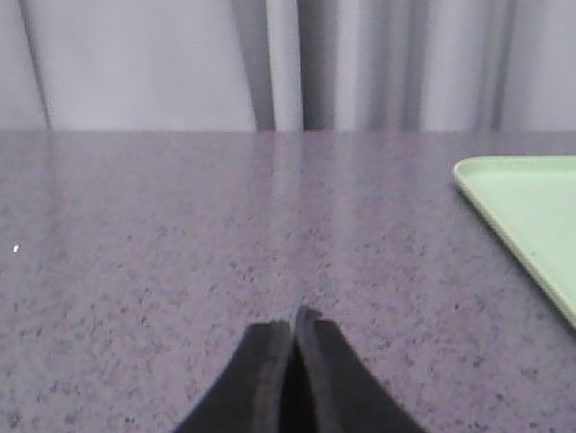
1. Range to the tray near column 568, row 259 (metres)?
0.370 m
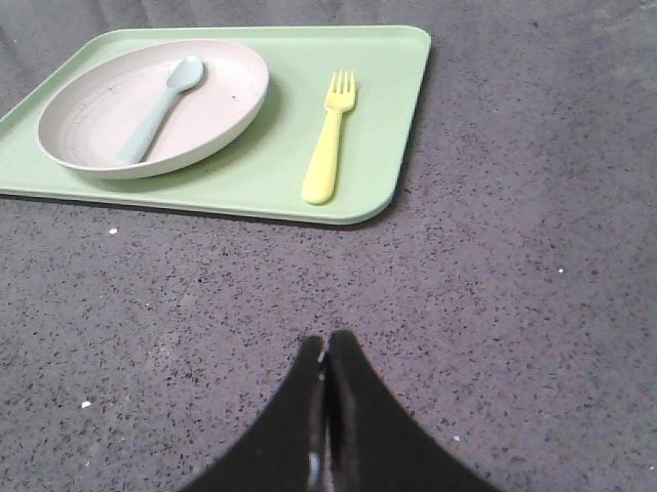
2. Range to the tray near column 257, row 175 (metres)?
0.381 m
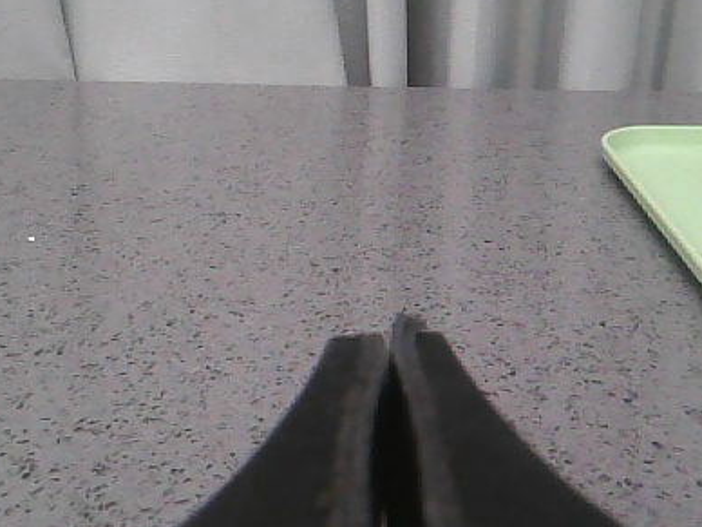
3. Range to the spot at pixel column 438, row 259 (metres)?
0.374 m
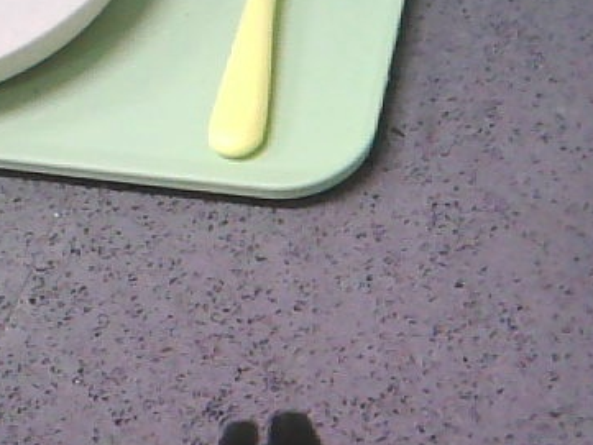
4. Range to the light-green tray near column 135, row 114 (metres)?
0.336 m
